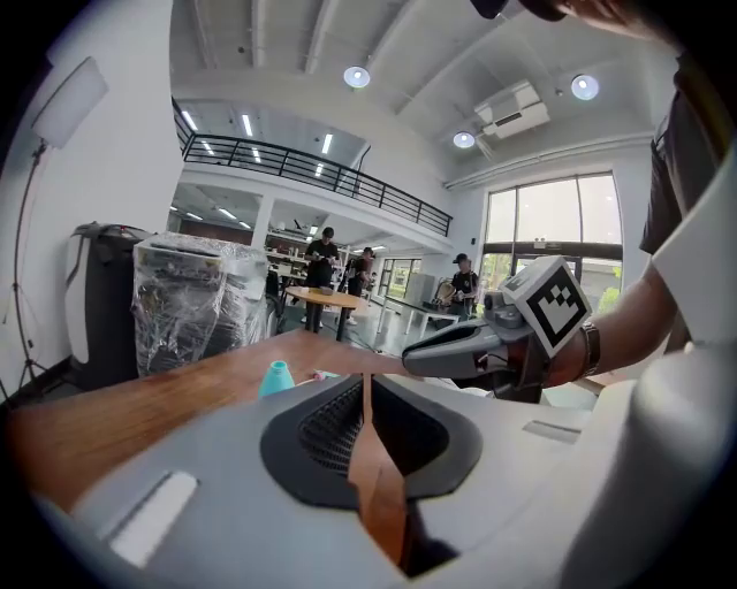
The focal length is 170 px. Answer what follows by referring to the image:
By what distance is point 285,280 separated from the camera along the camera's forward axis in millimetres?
3655

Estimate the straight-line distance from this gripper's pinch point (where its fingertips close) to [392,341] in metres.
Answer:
3.181

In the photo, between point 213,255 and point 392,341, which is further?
point 392,341

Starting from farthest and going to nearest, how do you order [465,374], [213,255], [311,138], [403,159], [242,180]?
[403,159], [311,138], [242,180], [213,255], [465,374]

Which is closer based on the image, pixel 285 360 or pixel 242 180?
pixel 285 360

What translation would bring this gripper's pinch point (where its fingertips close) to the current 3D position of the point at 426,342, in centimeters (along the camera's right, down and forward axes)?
(6.3, 1.0, 9.0)

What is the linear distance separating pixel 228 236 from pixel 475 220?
7.196m

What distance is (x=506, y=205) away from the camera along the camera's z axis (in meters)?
3.745

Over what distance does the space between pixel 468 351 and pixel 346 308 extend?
191.8 cm

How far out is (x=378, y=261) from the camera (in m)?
6.140

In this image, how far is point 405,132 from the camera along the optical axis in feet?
12.554

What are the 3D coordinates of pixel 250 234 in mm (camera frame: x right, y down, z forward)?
(-3458, -1640, 4441)

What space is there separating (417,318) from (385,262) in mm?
2761

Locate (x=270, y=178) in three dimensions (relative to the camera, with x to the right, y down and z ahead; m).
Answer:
(-2.076, -2.356, 3.044)

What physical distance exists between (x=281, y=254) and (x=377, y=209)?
8.078 feet

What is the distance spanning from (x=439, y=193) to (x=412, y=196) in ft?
3.460

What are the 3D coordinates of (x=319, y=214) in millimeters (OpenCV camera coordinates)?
(-1172, -1824, 3947)

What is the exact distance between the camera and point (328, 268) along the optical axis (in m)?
2.707

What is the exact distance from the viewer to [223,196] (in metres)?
3.213

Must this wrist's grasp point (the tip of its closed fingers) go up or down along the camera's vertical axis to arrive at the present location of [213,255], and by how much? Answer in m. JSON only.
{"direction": "up", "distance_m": 0.167}

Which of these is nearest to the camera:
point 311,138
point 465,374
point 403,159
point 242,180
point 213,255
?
point 465,374

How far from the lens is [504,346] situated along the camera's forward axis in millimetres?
127

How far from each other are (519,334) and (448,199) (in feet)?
20.117

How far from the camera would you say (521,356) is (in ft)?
0.399

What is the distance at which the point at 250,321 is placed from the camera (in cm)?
66.6

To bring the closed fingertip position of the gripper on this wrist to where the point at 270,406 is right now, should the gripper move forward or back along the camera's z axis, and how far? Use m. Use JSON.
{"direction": "back", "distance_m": 0.046}

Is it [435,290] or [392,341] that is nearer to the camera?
[392,341]
